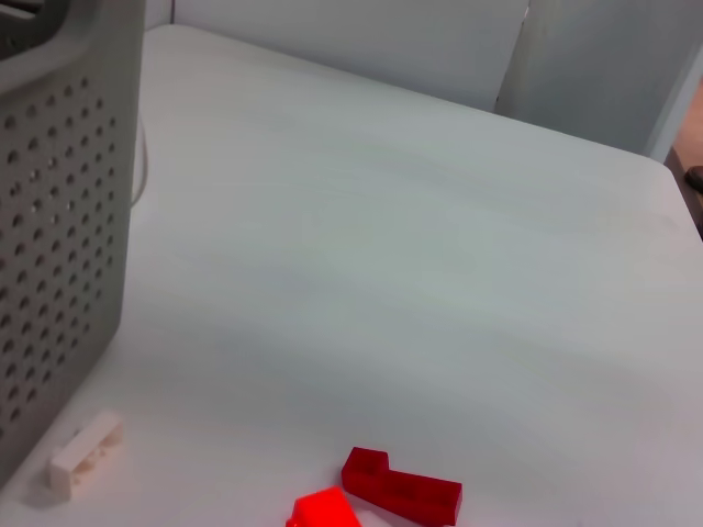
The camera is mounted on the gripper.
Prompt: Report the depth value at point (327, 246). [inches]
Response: I'd say 17.5 inches.

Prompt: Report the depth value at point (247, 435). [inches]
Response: I'd say 11.7 inches.

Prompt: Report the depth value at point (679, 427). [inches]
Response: I'd say 14.3 inches.

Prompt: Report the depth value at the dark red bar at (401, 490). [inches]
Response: I'd say 10.9 inches.

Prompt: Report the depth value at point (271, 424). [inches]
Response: I'd say 12.0 inches.

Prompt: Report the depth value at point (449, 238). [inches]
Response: I'd say 19.3 inches.

